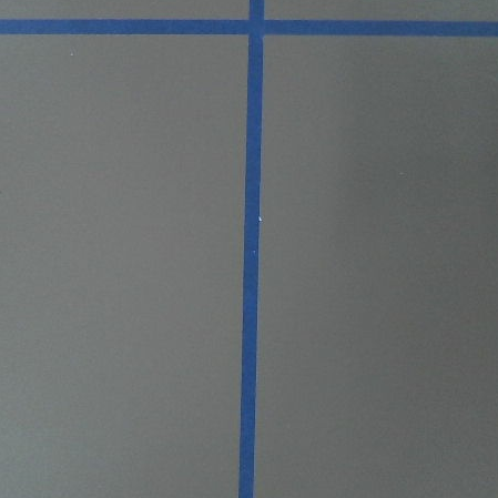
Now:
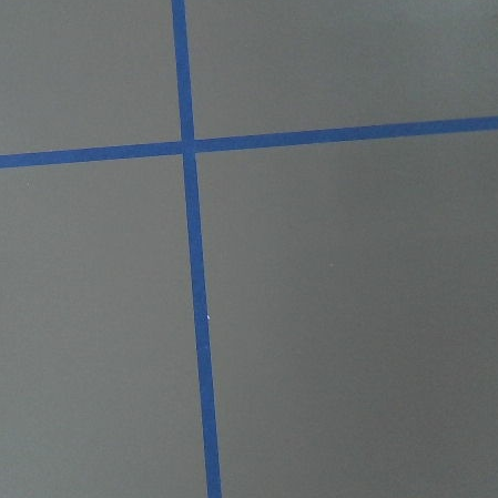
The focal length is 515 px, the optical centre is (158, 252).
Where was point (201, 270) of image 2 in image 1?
[257, 166]
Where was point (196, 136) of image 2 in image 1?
[266, 16]
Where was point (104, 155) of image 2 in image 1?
[161, 29]
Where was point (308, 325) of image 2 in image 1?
[368, 236]
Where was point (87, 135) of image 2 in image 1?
[142, 4]
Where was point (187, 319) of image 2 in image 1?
[237, 220]
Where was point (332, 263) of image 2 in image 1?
[401, 171]
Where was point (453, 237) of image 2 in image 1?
out of view
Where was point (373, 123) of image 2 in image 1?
[464, 18]
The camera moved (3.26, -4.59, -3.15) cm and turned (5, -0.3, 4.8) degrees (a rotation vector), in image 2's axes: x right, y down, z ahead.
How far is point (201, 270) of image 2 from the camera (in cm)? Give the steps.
Same point in image 1: (257, 166)
Lens distortion: small
Corrected for the turn = (257, 166) rotated by (-5, 0.3, -4.8) degrees = (253, 204)
Disparity in y = 204 − 270 = -66 px
Pixels from centre = 204 − 252 = -48 px
Depth = (focal length × move down − pixels from centre × move ahead) ÷ disparity = (515 × (-4.59) − (-48) × (-3.15)) ÷ (-66) = (-2363.85 − 151.2) ÷ (-66) = -2515.05 ÷ (-66) = 38.1 cm
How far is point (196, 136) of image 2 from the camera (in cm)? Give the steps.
Same point in image 1: (266, 16)
Lens distortion: small
Corrected for the turn = (266, 16) rotated by (-5, 0.3, -4.8) degrees = (247, 60)
Disparity in y = 60 − 136 = -76 px
Pixels from centre = 60 − 252 = -192 px
Depth = (focal length × move down − pixels from centre × move ahead) ÷ disparity = (515 × (-4.59) − (-192) × (-3.15)) ÷ (-76) = (-2363.85 − 604.8) ÷ (-76) = -2968.65 ÷ (-76) = 39.1 cm
